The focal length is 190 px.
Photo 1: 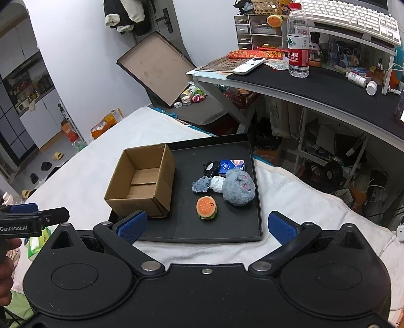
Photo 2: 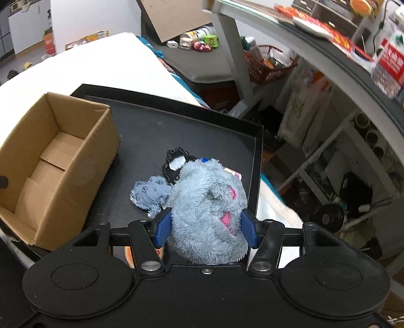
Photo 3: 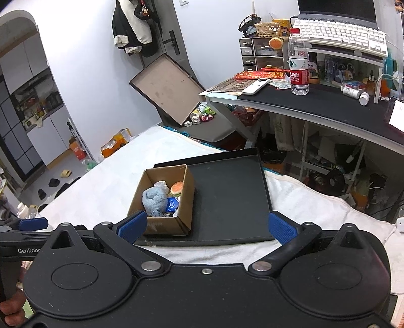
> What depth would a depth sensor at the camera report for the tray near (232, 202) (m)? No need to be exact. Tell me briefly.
0.56 m, roughly.
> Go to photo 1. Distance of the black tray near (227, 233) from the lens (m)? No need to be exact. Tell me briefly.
0.43 m or so.
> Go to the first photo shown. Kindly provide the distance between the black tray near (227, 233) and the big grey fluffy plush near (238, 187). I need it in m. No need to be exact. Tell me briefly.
0.12 m
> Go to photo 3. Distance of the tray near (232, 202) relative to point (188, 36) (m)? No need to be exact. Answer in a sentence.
They're about 1.19 m apart.
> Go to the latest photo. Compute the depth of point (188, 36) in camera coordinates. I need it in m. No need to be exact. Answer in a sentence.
The depth is 1.11 m.
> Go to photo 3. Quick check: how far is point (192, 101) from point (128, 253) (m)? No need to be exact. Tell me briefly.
Roughly 1.21 m in a straight line.
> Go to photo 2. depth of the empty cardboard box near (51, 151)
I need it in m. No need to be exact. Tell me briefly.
Maybe 0.26 m.
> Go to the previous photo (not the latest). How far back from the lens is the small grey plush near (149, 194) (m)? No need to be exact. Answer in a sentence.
It's about 0.25 m away.
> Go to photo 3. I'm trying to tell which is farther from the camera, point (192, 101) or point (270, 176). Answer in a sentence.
I'd go with point (192, 101).
